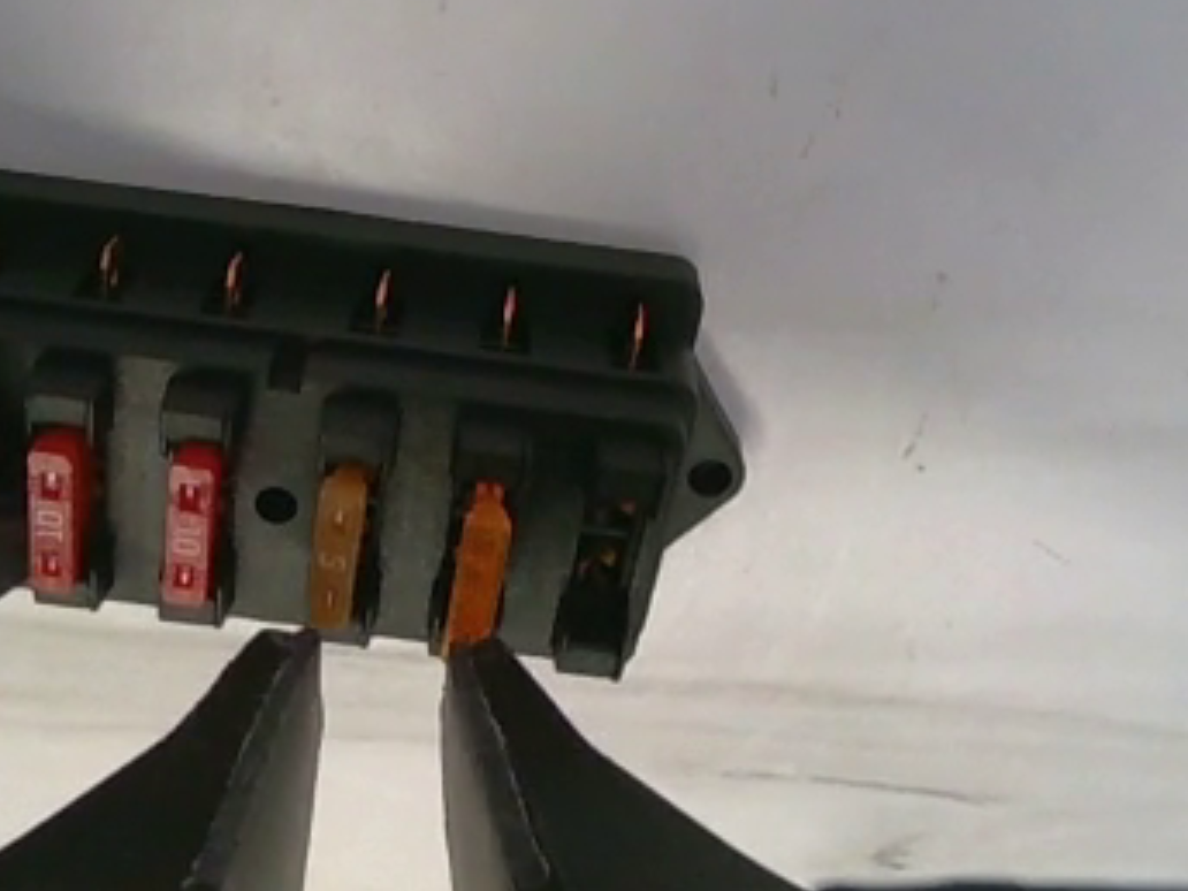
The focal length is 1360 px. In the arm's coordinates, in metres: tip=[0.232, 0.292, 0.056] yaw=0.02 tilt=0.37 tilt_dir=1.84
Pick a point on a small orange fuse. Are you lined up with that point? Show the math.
Small orange fuse: pixel (481, 550)
Spot straight below the gripper: (364, 607)
Error right in the picture ≈ 0.013 m
Error up in the picture ≈ 0.010 m
Picture right, in the arm's axes = (cos(yaw), sin(yaw)) = (cos(0.02), sin(0.02)) = (1.000, 0.020)
Picture up, in the arm's axes = (-sin(yaw), cos(yaw)) = (-0.020, 1.000)
Move = error right × picture right + error up × picture up = 0.013 × (1.000, 0.020) + 0.010 × (-0.020, 1.000) = (0.013, 0.010) m
Goal = tip + move = (0.232, 0.292) + (0.013, 0.010) = (0.245, 0.302) m
Length of the move = √(0.013² + 0.010²) = 0.016 m
Lined up (within 0.02 m)? 0.016 < 0.02, so yes
